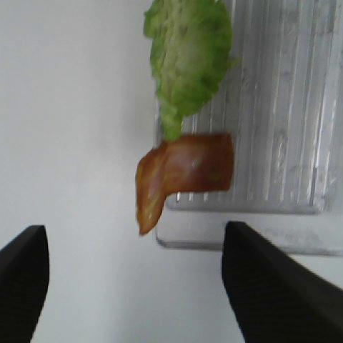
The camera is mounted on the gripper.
<question>Is the lettuce near x=188, y=58 leftwards compared to the claw?</question>
<answer>no</answer>
<question>Approach-axis distance from fingertips to the lettuce near x=188, y=58, please.</question>
<answer>14.8 centimeters</answer>
<question>Gripper-frame vertical error to the lettuce near x=188, y=58?</question>
<answer>up by 4.9 centimeters</answer>
